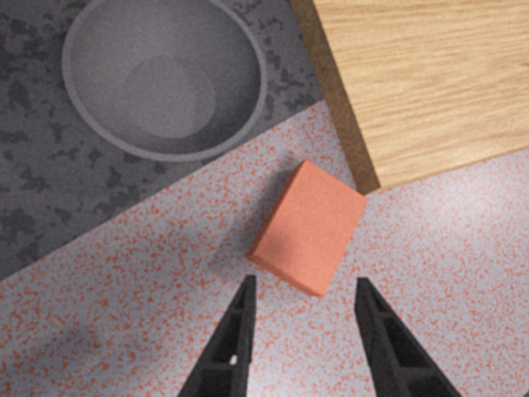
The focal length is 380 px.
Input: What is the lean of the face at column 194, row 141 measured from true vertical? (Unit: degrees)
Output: 46
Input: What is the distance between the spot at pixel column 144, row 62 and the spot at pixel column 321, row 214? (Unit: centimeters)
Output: 12.3
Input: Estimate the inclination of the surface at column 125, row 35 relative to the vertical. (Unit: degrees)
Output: 40
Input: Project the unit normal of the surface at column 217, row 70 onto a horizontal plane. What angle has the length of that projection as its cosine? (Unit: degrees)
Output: 47
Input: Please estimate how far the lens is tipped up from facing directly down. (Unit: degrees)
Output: 20
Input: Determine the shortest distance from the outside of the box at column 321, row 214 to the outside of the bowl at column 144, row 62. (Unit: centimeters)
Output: 3.5
